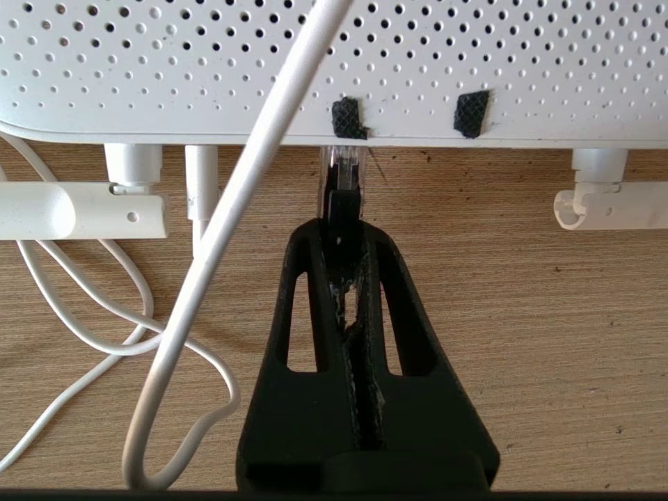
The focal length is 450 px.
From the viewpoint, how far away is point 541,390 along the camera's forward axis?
18.3 centimetres

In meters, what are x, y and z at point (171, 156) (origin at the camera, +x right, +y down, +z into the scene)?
(-0.050, -0.029, 0.136)

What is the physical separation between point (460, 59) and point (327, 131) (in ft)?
0.12

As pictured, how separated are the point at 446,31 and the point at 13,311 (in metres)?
0.15

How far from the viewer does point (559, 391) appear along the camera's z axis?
0.605 ft

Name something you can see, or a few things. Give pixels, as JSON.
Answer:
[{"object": "ethernet cable", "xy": [344, 202]}, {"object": "white cord", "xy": [216, 229]}, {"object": "router", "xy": [300, 62]}]

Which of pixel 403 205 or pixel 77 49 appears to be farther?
pixel 403 205

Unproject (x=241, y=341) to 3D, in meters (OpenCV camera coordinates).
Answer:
(-0.032, 0.031, 0.153)

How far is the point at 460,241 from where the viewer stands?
162 millimetres

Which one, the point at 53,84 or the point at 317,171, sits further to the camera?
the point at 317,171

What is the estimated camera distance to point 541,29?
113 mm

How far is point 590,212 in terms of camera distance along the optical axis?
0.14 m

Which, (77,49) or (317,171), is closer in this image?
(77,49)

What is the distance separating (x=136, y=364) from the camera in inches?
5.80

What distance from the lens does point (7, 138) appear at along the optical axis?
0.407ft

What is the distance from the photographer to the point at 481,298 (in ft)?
0.55

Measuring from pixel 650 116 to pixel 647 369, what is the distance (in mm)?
116

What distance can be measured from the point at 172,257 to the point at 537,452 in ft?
0.54
